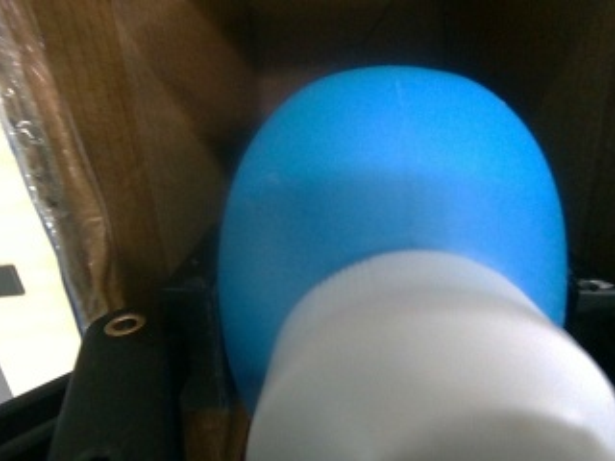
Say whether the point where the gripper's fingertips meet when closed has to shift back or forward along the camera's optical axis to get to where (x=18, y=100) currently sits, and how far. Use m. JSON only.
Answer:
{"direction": "back", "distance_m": 0.057}

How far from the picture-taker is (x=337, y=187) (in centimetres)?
7.3

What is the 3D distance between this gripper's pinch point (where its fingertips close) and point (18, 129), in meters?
0.081

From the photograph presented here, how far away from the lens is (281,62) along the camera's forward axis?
210mm

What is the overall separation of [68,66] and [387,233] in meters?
0.056

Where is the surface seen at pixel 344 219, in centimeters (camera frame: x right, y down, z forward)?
(0.7, -0.2, 7.2)

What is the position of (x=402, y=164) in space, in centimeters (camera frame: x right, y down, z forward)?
(1.7, -1.2, 7.2)

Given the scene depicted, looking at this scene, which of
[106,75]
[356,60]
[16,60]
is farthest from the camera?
[356,60]

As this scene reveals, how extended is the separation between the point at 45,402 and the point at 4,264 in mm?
250

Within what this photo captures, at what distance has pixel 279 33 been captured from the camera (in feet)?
0.671

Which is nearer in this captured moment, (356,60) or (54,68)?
(54,68)

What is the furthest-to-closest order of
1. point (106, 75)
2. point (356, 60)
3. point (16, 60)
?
1. point (356, 60)
2. point (106, 75)
3. point (16, 60)

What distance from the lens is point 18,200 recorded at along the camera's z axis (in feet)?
0.849

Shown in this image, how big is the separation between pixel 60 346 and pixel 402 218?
0.998 ft

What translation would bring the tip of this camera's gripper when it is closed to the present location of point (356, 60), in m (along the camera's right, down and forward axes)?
(0.009, -0.093, 0.095)

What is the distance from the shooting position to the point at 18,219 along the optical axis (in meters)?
0.263

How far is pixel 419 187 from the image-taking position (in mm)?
71

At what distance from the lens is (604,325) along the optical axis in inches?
3.05

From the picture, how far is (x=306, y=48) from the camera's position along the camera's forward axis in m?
0.207

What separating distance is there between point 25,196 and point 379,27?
225mm

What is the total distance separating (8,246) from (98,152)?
9.92 inches

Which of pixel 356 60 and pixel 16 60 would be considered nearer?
pixel 16 60

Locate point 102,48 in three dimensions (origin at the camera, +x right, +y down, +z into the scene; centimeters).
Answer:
(-3.5, -3.1, 7.3)

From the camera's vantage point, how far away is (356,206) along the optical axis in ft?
0.236

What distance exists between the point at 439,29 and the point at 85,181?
0.187 m

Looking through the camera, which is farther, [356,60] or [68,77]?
[356,60]
